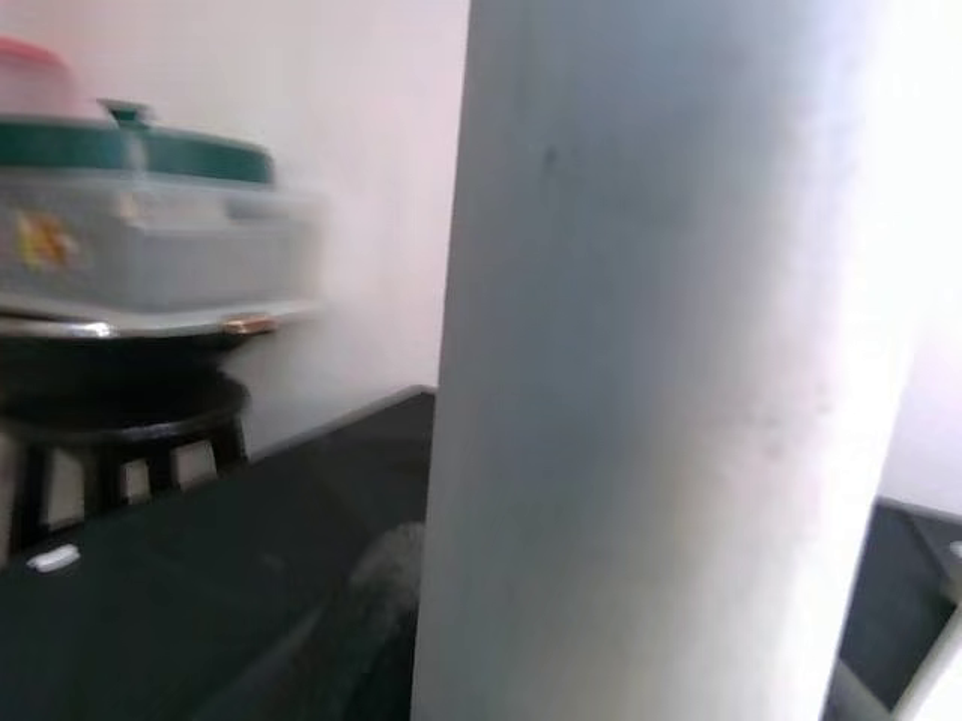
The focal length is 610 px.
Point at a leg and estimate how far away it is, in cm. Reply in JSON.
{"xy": [647, 376], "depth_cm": 5.2}
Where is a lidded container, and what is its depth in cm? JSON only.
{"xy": [151, 242], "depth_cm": 62.5}
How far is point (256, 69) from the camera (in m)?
0.76
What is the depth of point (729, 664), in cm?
5.5
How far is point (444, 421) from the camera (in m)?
0.06
